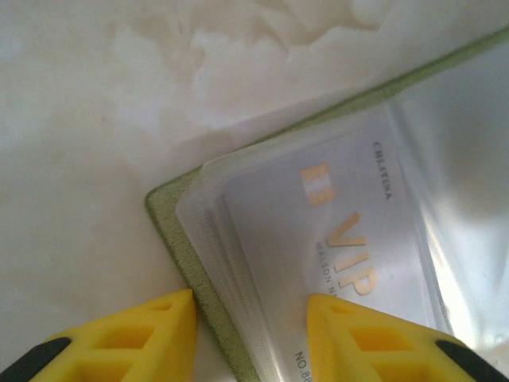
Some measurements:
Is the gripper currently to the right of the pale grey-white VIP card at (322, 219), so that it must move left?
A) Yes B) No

B)

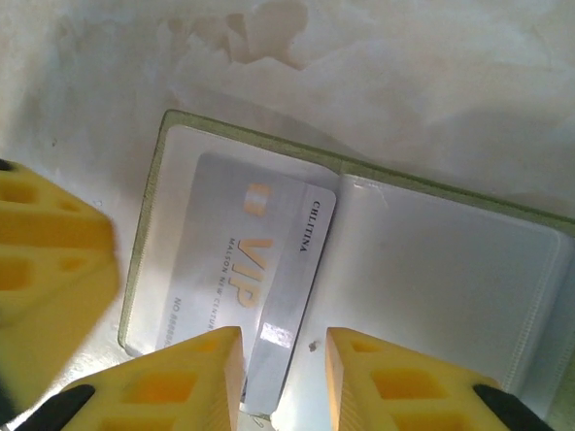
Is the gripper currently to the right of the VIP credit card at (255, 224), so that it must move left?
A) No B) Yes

B)

